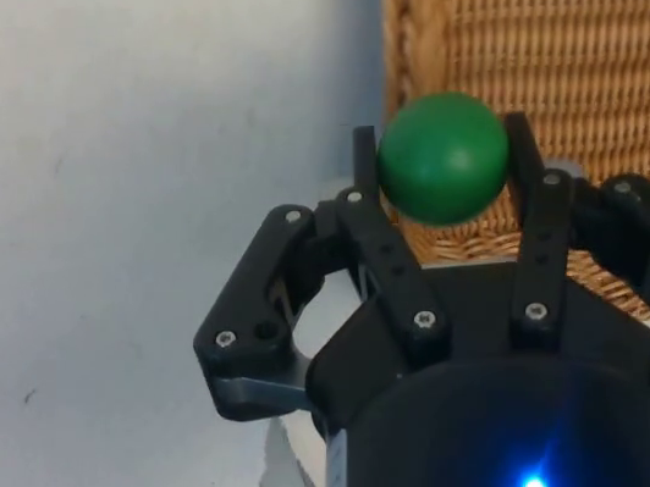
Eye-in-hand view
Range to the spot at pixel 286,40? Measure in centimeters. 35.5 cm
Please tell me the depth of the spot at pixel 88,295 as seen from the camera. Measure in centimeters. 43.5 cm
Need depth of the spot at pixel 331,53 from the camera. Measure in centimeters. 36.0 cm
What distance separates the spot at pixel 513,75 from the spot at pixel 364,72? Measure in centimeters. 7.3 cm
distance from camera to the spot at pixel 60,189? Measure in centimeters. 39.1 cm
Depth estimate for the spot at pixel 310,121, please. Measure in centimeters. 38.1 cm
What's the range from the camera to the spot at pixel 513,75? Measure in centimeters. 36.4 cm
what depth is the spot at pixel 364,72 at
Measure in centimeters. 36.7 cm
